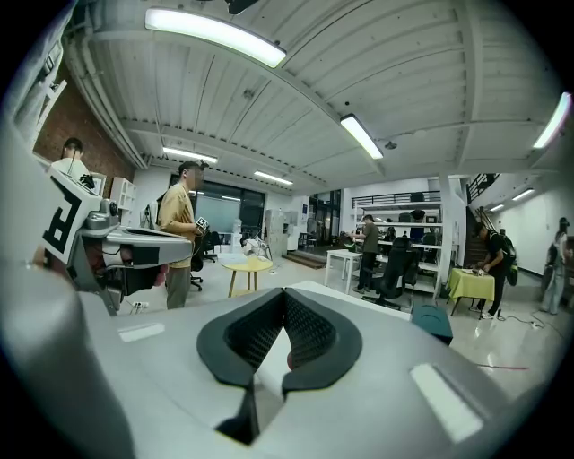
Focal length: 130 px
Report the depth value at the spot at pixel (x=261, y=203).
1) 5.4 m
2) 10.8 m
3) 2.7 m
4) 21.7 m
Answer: 1
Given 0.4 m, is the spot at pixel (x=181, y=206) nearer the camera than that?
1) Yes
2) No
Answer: 2
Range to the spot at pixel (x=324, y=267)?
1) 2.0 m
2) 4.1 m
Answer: 2
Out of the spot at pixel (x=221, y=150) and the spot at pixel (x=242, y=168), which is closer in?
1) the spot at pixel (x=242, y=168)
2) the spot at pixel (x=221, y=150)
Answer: 2
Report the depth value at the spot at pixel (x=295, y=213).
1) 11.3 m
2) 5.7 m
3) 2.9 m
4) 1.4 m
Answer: 2
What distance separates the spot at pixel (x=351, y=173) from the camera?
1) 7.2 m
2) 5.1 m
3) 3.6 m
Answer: 3
